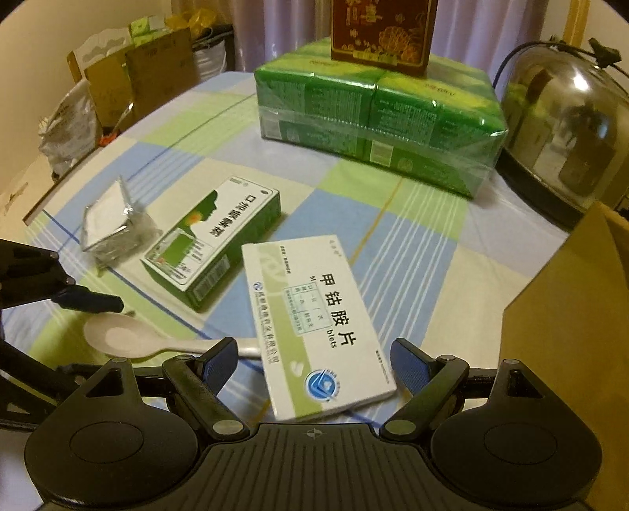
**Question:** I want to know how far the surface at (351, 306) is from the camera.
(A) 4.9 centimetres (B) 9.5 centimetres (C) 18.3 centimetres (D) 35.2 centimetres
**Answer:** C

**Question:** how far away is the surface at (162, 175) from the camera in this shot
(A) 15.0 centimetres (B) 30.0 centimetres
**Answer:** B

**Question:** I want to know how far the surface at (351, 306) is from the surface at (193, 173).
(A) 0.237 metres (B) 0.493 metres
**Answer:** A

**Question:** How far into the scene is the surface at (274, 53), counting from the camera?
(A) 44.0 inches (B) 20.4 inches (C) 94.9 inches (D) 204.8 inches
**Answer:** A

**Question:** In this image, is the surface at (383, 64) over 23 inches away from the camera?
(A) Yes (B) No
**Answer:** B

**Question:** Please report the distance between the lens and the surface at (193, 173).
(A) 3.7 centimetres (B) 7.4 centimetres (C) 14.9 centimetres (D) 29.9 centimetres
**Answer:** D

